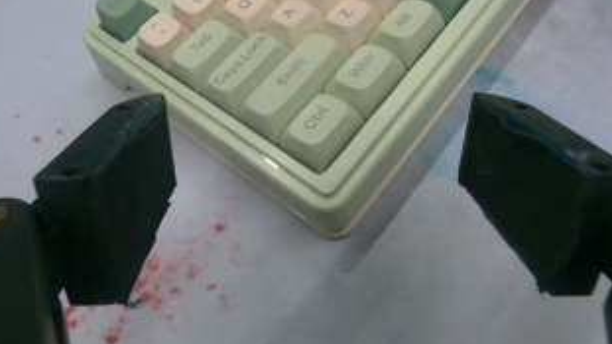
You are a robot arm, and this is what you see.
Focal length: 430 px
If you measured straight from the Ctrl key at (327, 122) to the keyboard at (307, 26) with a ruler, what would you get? Around 1.7 inches
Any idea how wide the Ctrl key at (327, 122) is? Around 0.9 inches
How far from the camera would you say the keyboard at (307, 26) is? Around 6.0 inches
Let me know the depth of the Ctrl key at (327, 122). Around 5.1 inches
